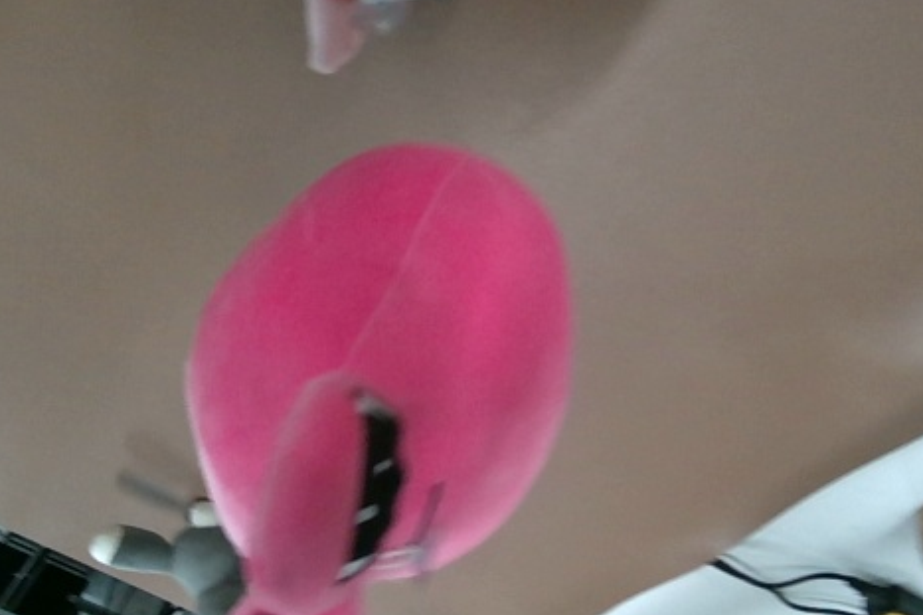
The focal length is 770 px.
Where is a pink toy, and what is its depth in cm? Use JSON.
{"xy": [378, 368], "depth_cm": 19.7}
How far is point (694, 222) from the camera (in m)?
0.533
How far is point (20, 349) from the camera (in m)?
0.813
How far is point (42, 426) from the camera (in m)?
0.919
